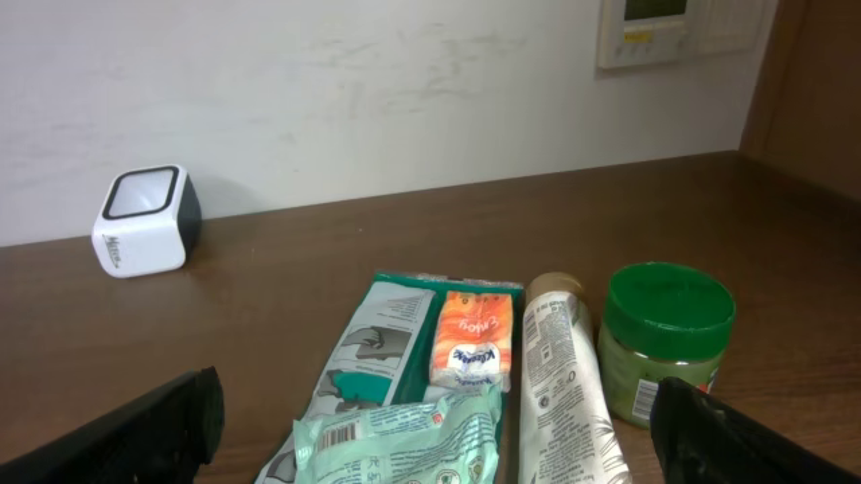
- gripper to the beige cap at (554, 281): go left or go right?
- Right
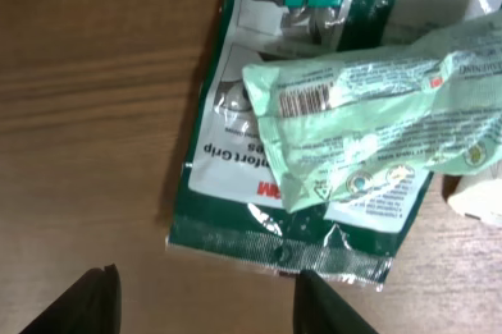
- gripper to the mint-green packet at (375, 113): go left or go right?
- Right
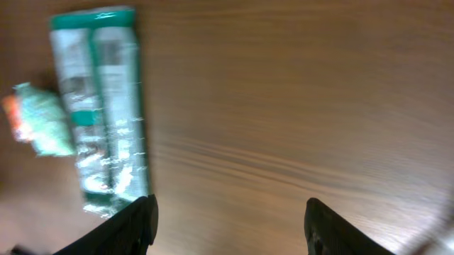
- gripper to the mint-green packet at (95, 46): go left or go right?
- Left
